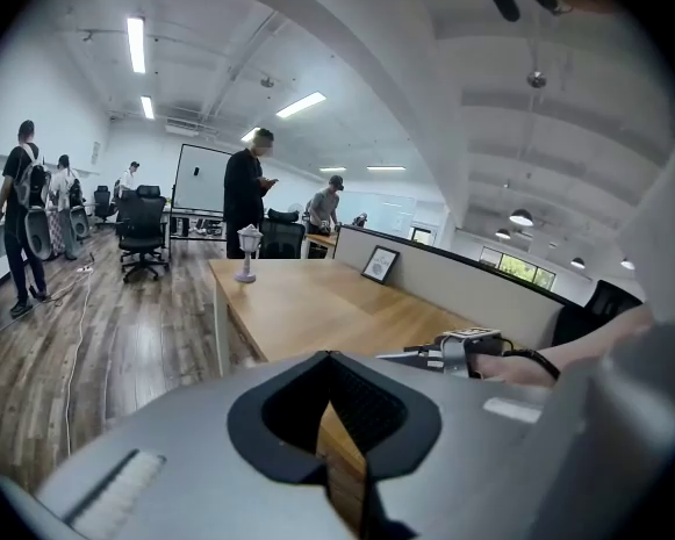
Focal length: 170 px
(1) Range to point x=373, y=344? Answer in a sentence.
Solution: It's roughly 0.42 m from the lens.
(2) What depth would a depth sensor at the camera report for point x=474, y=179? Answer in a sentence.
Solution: I'd say 4.06 m.
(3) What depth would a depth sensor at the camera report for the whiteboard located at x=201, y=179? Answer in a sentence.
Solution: That's 1.92 m.
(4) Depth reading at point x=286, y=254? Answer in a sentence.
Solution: That's 1.82 m.
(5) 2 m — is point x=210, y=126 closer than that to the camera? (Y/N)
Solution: N.
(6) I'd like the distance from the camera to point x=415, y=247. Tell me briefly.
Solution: About 0.90 m.
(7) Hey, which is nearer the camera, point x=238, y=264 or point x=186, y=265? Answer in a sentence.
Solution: Point x=238, y=264 is closer to the camera.
